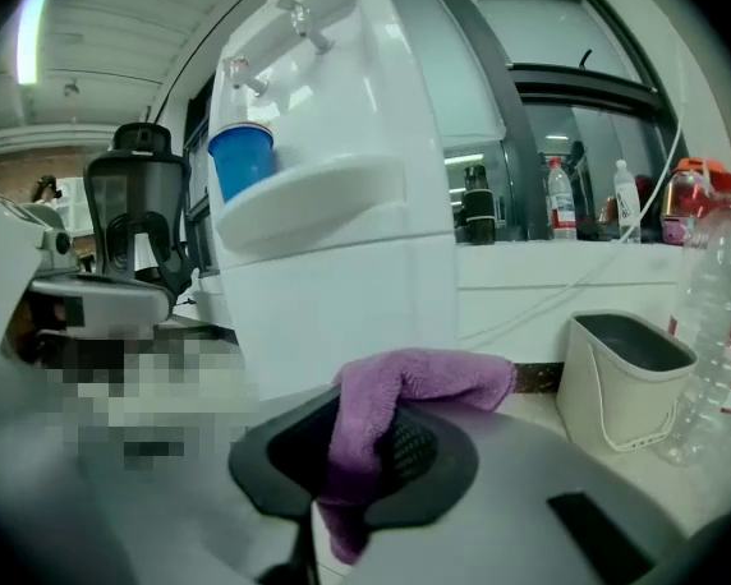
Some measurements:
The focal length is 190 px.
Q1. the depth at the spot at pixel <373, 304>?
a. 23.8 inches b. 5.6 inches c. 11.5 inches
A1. b

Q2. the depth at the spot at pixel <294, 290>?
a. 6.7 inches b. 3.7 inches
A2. a

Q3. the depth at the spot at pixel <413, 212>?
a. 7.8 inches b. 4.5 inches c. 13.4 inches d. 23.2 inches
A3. b

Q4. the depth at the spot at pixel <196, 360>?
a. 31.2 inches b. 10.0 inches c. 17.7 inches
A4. a

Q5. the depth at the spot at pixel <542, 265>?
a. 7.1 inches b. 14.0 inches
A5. b

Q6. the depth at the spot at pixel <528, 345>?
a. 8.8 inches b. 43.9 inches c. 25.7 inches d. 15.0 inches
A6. d

